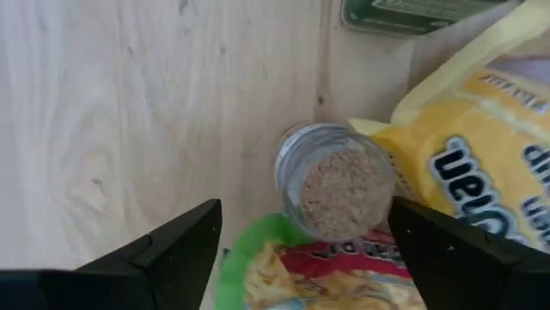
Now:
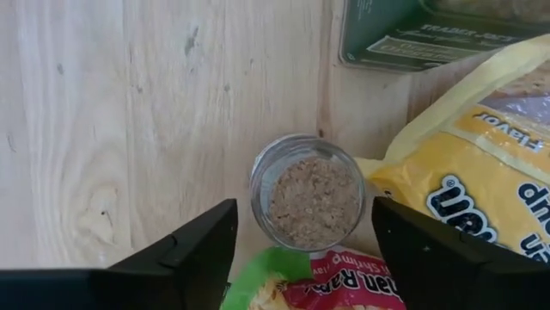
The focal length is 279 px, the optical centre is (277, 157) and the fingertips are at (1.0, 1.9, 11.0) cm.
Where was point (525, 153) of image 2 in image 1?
[531, 115]
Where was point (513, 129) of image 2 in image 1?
[520, 91]
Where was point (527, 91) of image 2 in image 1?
[533, 55]
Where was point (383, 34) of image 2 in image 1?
out of view
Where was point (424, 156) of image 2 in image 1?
[429, 118]
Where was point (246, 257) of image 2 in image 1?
[244, 224]
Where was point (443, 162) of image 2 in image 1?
[448, 124]
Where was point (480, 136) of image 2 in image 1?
[486, 98]
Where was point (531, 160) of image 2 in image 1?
[537, 122]
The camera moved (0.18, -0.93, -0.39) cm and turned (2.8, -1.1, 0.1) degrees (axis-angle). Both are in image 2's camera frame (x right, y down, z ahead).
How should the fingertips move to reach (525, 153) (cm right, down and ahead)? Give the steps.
Match in image 1: (531, 115)
Lens distortion: small
With the camera's turn undone = (531, 115) rotated by (-2.8, 1.1, -0.1) degrees = (539, 128)
Parallax in y = 128 - 153 = -25 px
Pixels from centre = 128 - 157 = -29 px
Depth = (focal length × move down - pixels from centre × move ahead) / parallax = (279 × (-0.93) - (-29) × (-0.39)) / (-25) = (-259.47 - 11.31) / (-25) = -270.78 / (-25) = 10.8 cm
Right of the camera = (x - centre x) × depth / focal length = (525 - 277) × 10.8 / 279 = 9.6 cm
Down from the camera = (y - centre y) × depth / focal length = (153 - 157) × 10.8 / 279 = -0.2 cm
From the fingertips = (right, down, depth) - fingertips = (9.6, -0.2, 10.8) - (1.0, 1.9, 11.0) = (8.6, -2.1, -0.2) cm
Between the fingers? no
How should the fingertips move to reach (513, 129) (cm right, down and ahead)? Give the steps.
Match in image 1: (520, 91)
Lens distortion: small
With the camera's turn undone = (520, 91) rotated by (-2.8, 1.1, -0.1) degrees = (527, 104)
Parallax in y = 104 - 129 = -25 px
Pixels from centre = 104 - 157 = -53 px
Depth = (focal length × move down - pixels from centre × move ahead) / parallax = (279 × (-0.93) - (-53) × (-0.39)) / (-25) = (-259.47 - 20.67) / (-25) = -280.14 / (-25) = 11.2 cm
Right of the camera = (x - centre x) × depth / focal length = (513 - 277) × 11.2 / 279 = 9.5 cm
Down from the camera = (y - centre y) × depth / focal length = (129 - 157) × 11.2 / 279 = -1.1 cm
From the fingertips = (right, down, depth) - fingertips = (9.5, -1.1, 11.2) - (1.0, 1.9, 11.0) = (8.5, -3.0, 0.2) cm
Between the fingers? no
